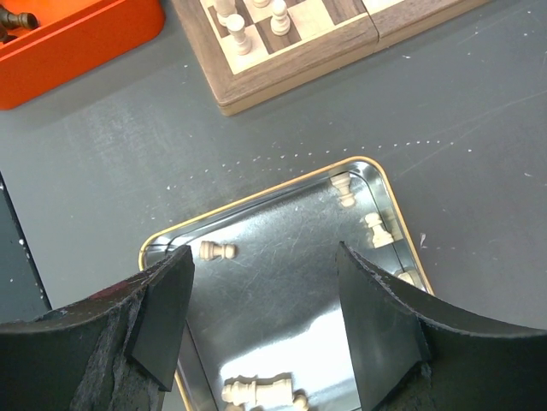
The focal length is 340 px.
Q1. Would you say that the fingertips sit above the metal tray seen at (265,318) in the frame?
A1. Yes.

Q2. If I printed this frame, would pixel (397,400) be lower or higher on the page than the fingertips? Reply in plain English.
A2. In the frame, pixel (397,400) appears lower than the fingertips.

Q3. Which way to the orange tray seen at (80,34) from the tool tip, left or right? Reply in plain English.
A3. Left!

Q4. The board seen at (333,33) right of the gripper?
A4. yes

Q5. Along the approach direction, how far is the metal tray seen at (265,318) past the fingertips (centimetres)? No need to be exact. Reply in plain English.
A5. Estimated 3 cm.

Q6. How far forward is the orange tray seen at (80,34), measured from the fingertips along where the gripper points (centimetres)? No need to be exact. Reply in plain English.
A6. 20 cm.

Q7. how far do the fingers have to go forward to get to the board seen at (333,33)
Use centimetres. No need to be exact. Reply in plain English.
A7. Estimated 20 cm.

